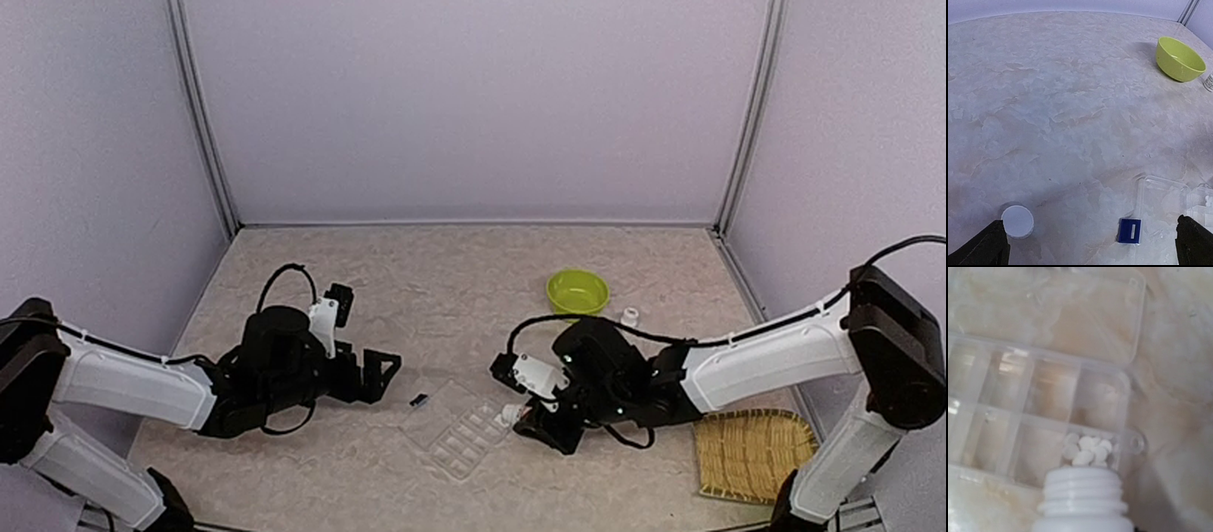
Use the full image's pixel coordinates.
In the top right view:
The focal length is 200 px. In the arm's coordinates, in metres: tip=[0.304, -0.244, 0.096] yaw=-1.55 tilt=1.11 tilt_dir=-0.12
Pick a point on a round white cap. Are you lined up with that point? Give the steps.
Round white cap: at (1017, 221)
Where the gripper would land if lowered straight down: (1066, 245)
Offset right in the picture ≈ -0.045 m
Offset up in the picture ≈ 0.017 m
Picture right, in the arm's axes = (cos(yaw), sin(yaw)) = (cos(-1.55), sin(-1.55)) = (0.021, -1.000)
Picture up, in the arm's axes = (-sin(yaw), cos(yaw)) = (1.000, 0.021)
Move = offset right × picture right + offset up × picture up = -0.045 × (0.021, -1.000) + 0.017 × (1.000, 0.021) = (0.016, 0.045) m
New position = tip + move = (0.304, -0.244) + (0.016, 0.045) = (0.320, -0.199) m
Distance to move = √(0.016² + 0.045²) = 0.048 m
Lined up (within 0.02 m)? 0.048 ≥ 0.02, so no
